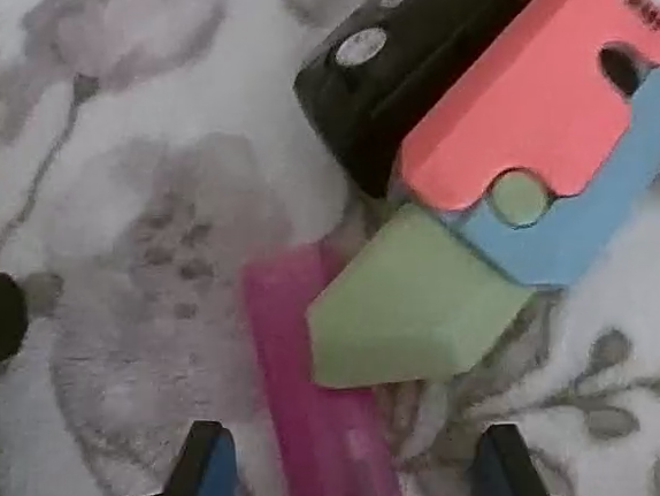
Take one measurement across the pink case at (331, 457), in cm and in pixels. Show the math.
Real span ≈ 2.0 cm
Endpoints: (282, 472), (387, 442)
Apparent span = √((387 − 282)² + (472 − 442)²) = 109 px
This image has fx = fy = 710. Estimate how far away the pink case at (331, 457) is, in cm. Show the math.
Distance = focal length × real span ÷ apparent span = 710 × 2.0 ÷ 109 = 13.0 cm
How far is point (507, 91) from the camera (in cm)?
12.8
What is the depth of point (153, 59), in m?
0.178
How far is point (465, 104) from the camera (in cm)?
12.7
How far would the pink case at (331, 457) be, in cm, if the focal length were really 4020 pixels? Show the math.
Distance = focal length × real span ÷ apparent span = 4020 × 2.0 ÷ 109 = 73.8 cm
